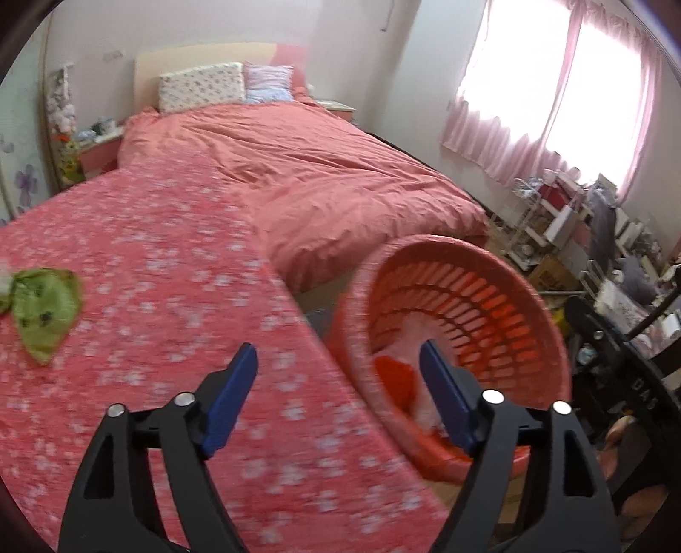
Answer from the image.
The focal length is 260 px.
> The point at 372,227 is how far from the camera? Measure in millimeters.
712 millimeters.
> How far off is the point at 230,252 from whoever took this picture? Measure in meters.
Its depth is about 0.213 meters.
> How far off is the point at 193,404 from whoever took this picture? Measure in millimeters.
63 millimeters from the camera.
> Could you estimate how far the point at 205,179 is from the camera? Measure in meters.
The point at 205,179 sits about 0.290 meters away.
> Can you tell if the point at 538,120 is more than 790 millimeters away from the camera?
Yes
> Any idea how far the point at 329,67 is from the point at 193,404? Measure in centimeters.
Somewhere around 289.1 centimeters.
